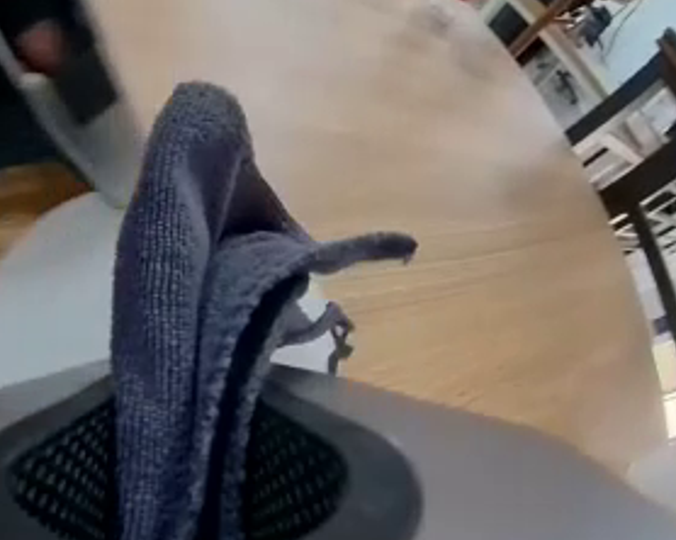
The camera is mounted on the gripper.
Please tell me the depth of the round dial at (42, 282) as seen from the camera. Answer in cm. There isn't a round dial in this view.
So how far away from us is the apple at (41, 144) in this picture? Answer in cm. This image doesn't seem to have an apple in it.
